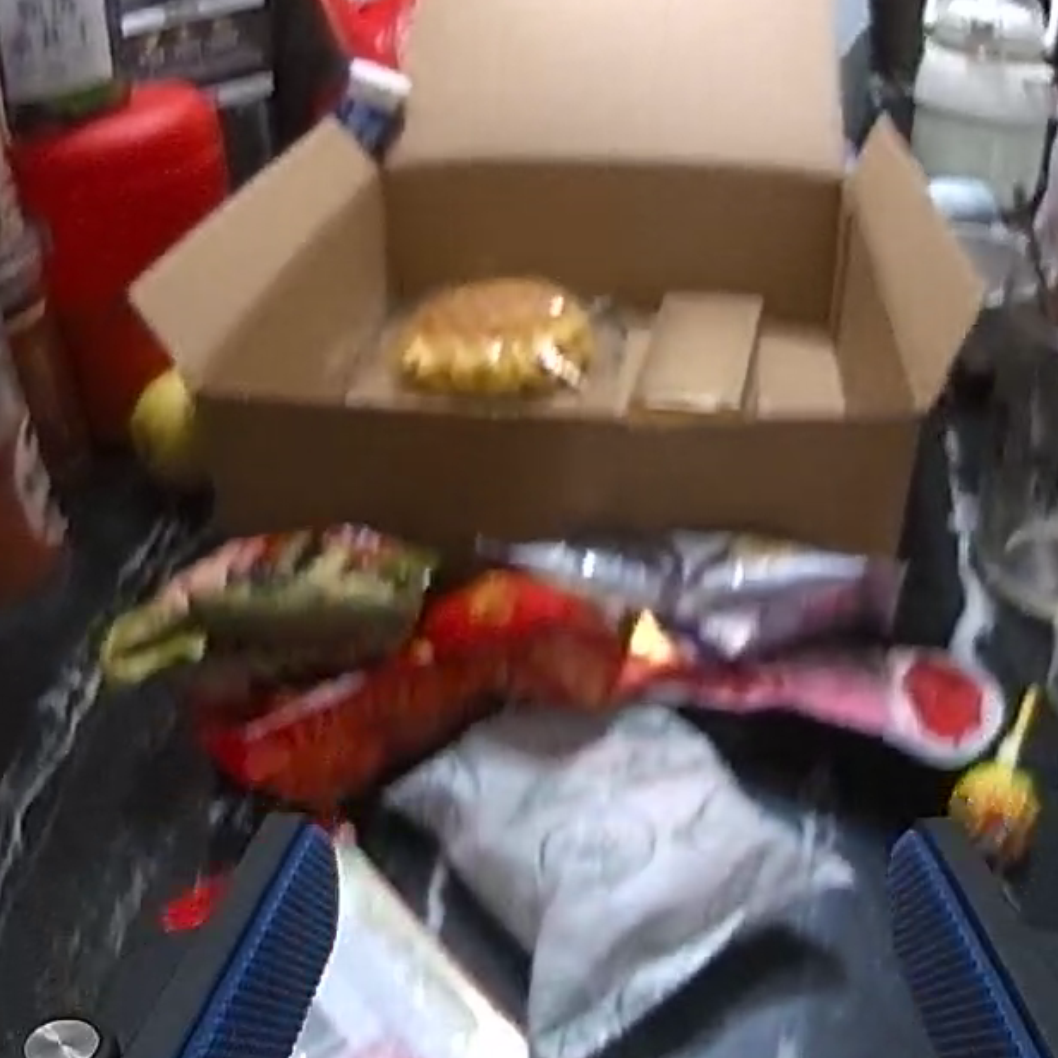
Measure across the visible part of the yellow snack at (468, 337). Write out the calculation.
Actual span ≈ 9.2 cm
Endpoints: (399, 337), (595, 337)
Apparent span = 595 - 399 = 196 px
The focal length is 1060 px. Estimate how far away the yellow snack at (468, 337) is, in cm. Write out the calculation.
Distance = focal length * actual span / apparent span = 1060 * 9.2 / 196 = 49.8 cm
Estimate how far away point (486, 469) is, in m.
0.324
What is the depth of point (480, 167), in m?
0.503
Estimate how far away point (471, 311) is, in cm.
49.0
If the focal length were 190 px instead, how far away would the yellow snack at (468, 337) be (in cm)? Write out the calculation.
Distance = focal length * actual span / apparent span = 190 * 9.2 / 196 = 8.9 cm
